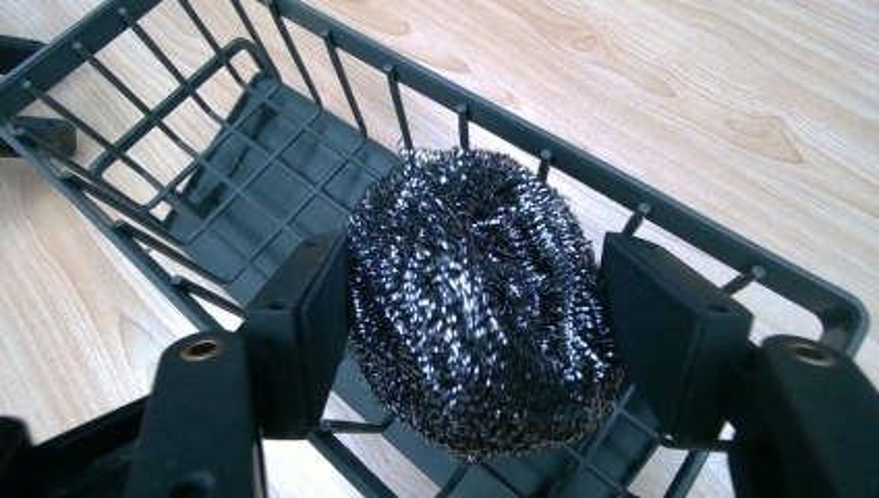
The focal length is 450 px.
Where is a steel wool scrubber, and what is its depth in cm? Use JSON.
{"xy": [484, 343], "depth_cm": 8.5}
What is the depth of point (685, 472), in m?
0.101
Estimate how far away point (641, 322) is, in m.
0.083
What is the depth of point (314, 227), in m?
0.209
